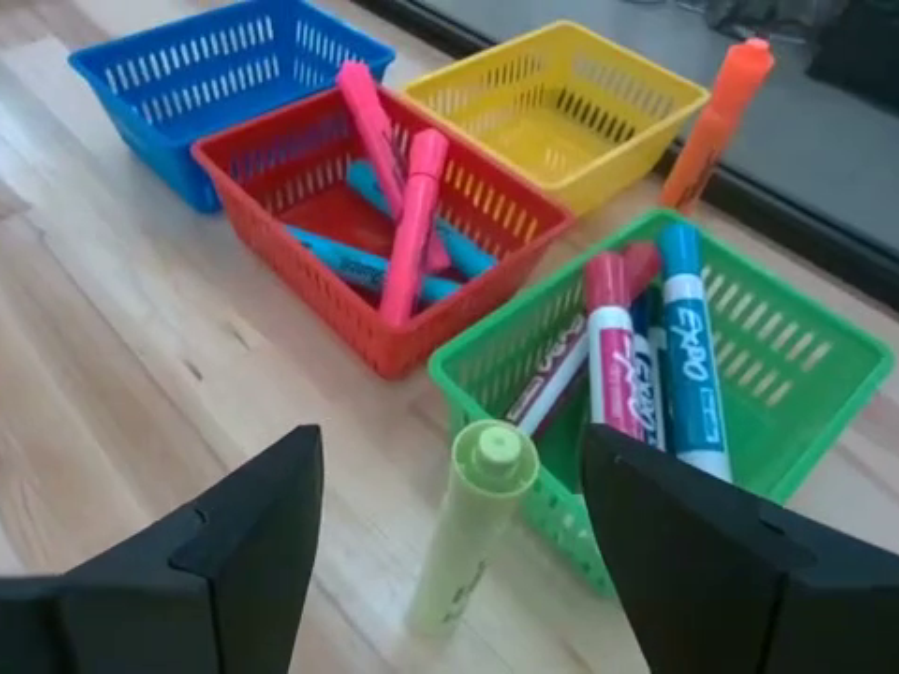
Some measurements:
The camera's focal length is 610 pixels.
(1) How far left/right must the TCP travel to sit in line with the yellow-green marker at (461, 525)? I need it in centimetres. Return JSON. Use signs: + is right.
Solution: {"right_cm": 0.5}
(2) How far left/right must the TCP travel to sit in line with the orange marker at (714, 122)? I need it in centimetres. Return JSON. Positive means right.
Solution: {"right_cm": 13.3}
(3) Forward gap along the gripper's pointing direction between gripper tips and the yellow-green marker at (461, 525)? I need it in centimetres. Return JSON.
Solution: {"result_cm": 1.9}
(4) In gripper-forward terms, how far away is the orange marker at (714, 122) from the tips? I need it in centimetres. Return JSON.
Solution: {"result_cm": 19.3}
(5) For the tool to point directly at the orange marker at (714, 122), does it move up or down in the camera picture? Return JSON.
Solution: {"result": "up"}
